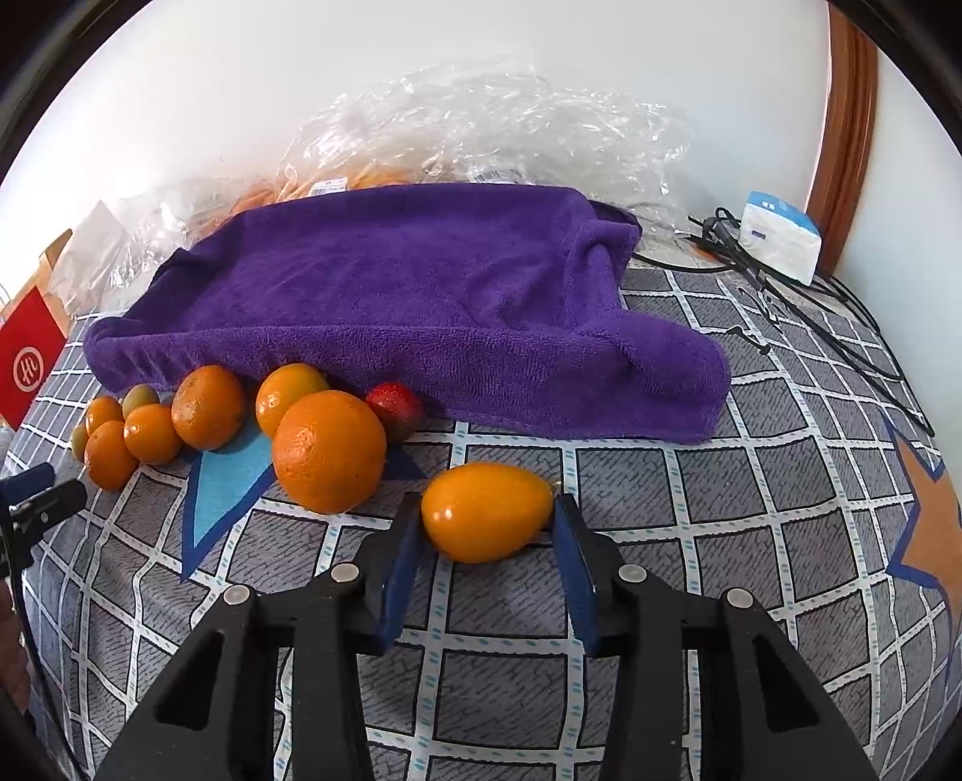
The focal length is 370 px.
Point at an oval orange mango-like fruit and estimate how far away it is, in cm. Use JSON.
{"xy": [482, 510], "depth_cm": 10.4}
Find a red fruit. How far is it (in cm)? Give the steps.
Location: (392, 402)
Endpoints: (383, 383), (411, 433)
Span in the image = sqrt((411 - 383)^2 + (433 - 383)^2) = 57 px
Physical span ≈ 2.2 cm
Distance from the camera = focal length * physical span / span in the image = 370 * 2.2 / 57 = 14.3 cm
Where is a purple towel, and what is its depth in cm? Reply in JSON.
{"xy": [479, 297], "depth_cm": 20.0}
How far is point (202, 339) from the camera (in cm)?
13.9
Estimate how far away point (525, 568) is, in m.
0.111
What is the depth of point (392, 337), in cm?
13.2
